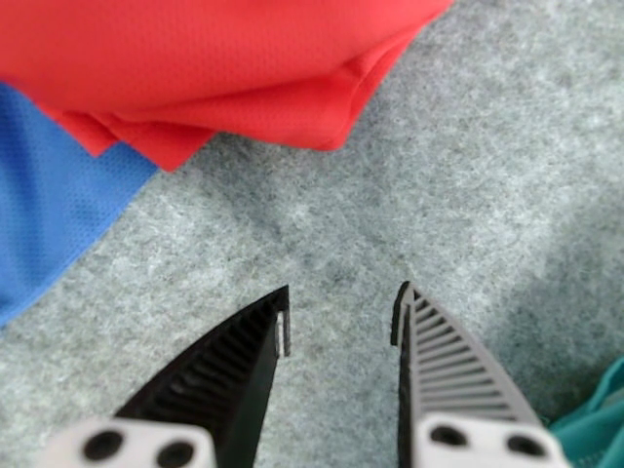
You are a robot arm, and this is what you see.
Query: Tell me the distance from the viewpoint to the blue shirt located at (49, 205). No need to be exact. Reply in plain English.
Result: About 118 millimeters.
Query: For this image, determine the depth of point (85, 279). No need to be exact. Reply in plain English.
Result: The camera is 129 millimeters from point (85, 279).
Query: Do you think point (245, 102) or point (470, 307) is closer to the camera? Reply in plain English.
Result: Looks like point (245, 102).
